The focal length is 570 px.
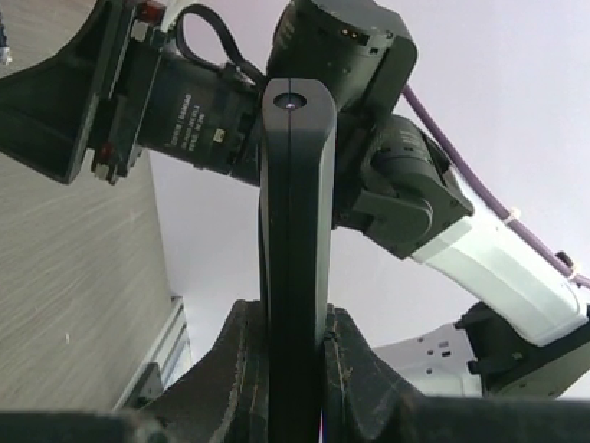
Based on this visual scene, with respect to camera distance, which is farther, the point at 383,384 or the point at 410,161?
the point at 410,161

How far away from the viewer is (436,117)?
806 millimetres

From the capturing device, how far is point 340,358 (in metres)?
0.099

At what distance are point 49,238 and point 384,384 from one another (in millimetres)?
394

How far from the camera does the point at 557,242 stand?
0.845 meters

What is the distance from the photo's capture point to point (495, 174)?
32.39 inches

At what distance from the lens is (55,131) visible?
11.84 inches

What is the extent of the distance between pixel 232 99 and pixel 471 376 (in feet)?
1.045

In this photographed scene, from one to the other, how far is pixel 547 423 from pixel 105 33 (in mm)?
280

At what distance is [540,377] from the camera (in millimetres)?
453

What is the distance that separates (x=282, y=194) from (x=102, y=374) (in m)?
0.461

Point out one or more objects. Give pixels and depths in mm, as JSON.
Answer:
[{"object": "remote", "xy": [295, 227], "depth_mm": 99}]

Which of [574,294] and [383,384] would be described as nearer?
[383,384]

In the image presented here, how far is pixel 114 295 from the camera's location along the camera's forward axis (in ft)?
1.831

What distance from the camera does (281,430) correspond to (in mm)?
121

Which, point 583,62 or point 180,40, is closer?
point 180,40

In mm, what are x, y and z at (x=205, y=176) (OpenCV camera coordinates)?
(-125, -63, 796)

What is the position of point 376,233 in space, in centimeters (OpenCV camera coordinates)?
(4.8, 0.7, 33.4)
